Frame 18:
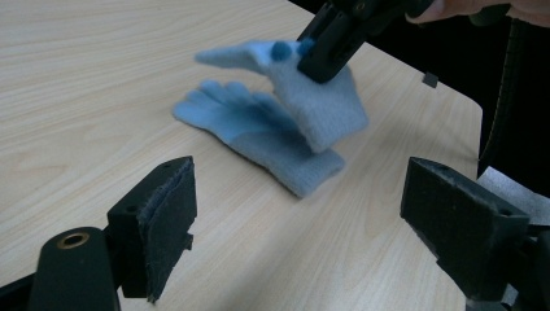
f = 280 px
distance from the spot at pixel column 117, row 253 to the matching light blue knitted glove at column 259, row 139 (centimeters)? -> 14.7 centimetres.
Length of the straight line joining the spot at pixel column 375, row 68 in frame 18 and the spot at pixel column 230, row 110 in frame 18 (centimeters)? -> 26.3 centimetres.
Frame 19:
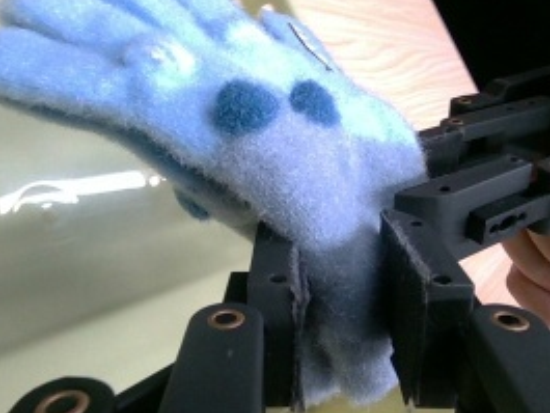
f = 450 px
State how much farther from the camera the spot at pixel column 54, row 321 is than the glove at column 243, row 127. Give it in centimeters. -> 9.4 centimetres.
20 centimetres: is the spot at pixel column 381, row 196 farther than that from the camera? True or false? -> False.
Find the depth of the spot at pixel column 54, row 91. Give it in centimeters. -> 8.5 centimetres.
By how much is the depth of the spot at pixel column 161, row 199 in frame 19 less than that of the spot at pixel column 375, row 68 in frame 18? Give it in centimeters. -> 17.3 centimetres.
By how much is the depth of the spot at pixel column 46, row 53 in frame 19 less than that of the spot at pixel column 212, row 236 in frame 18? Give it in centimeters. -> 7.0 centimetres.
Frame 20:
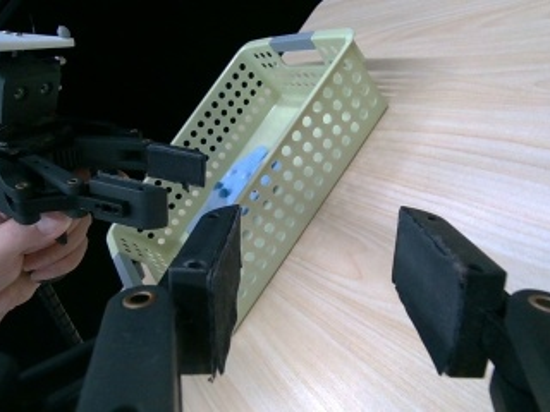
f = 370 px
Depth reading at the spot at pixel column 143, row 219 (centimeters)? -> 19.5 centimetres.
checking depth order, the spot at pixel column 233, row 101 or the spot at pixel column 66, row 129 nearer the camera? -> The spot at pixel column 66, row 129.
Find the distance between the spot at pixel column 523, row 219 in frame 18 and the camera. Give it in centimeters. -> 6.3 centimetres.
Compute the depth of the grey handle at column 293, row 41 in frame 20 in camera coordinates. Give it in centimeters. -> 38.0 centimetres.
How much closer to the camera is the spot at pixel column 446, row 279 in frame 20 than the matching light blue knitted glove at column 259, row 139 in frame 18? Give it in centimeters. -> 13.1 centimetres.
